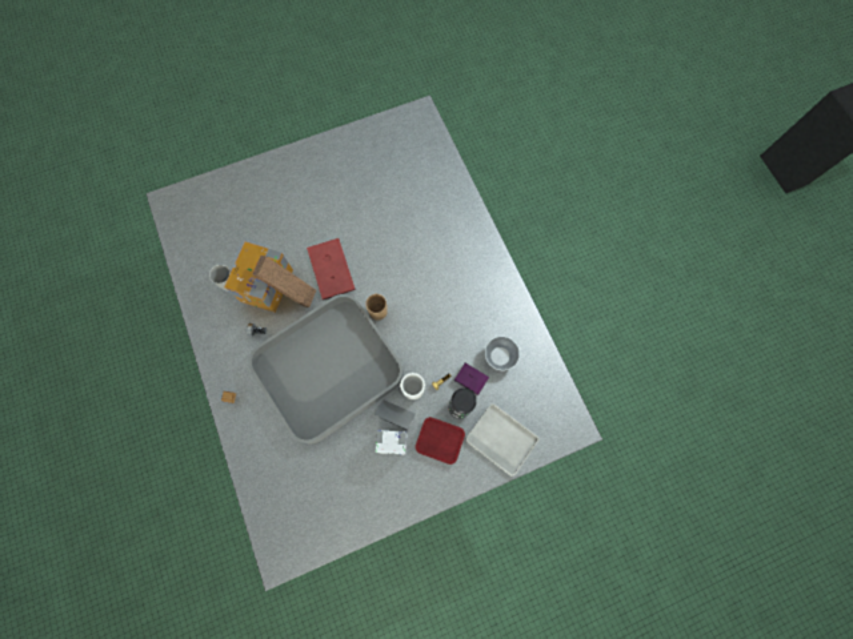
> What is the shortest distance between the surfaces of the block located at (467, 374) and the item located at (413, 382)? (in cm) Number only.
7.1
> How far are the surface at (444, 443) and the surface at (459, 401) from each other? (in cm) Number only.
15.3
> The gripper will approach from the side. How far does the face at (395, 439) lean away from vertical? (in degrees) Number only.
90
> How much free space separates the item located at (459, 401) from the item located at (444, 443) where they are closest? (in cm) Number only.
1.7
